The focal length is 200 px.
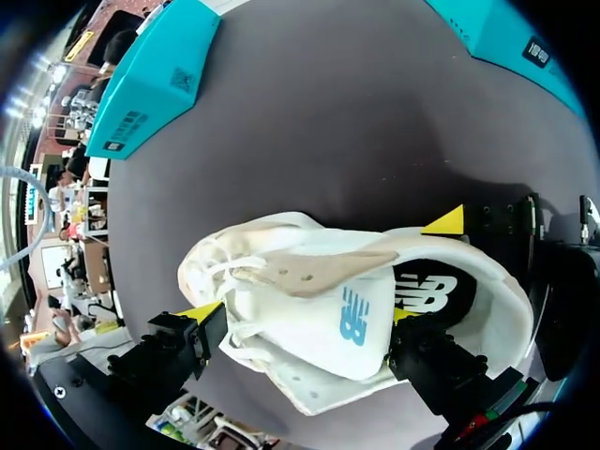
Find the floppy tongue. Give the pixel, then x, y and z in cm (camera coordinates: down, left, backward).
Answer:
(352,318), at (4.0, -2.4, -8.0)

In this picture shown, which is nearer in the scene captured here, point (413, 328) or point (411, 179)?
point (413, 328)

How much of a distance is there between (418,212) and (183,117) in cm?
36.5

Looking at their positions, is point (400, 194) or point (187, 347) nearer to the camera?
point (187, 347)

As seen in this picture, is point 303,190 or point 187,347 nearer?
point 187,347

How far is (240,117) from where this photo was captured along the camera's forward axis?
21.0 cm

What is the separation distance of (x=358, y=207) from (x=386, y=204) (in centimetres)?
2.5

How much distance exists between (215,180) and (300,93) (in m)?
0.146

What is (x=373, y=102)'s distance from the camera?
153mm

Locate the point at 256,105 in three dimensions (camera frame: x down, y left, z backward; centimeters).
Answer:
(-14.9, 5.0, -20.1)

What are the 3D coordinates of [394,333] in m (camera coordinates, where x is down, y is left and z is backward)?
(0.047, -0.044, -0.074)

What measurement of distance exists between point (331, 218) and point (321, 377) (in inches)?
5.11

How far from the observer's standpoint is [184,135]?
0.837 feet

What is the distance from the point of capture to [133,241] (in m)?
0.352

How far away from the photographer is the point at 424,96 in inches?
5.18

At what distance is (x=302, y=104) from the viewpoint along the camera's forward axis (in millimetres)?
180

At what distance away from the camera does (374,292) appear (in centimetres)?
8.1

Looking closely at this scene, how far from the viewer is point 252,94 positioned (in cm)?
20.2
